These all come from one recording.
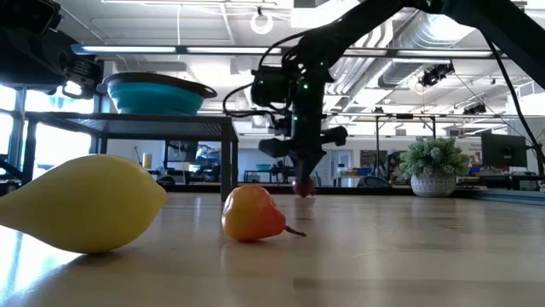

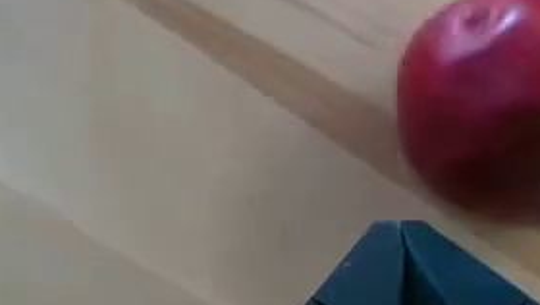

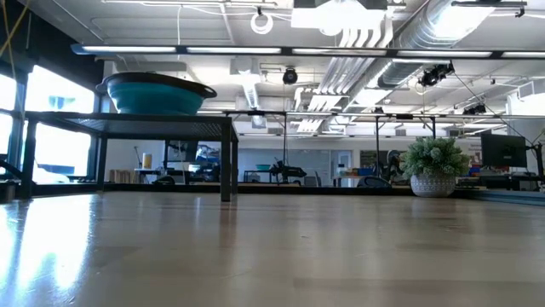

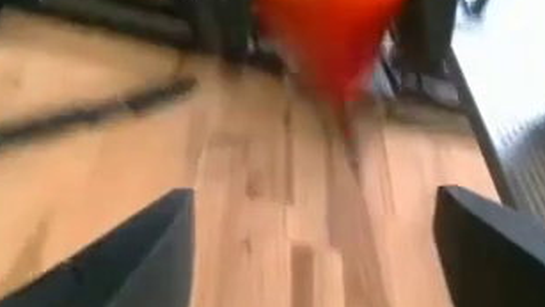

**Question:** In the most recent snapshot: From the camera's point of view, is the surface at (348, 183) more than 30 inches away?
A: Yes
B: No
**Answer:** B

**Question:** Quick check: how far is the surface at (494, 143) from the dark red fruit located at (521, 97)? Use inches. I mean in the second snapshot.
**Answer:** 0.4 inches

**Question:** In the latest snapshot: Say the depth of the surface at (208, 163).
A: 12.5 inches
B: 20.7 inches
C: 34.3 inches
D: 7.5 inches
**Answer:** B

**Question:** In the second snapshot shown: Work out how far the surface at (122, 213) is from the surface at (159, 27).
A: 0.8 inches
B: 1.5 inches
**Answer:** B

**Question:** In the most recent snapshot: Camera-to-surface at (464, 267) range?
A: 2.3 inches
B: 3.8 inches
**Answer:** B

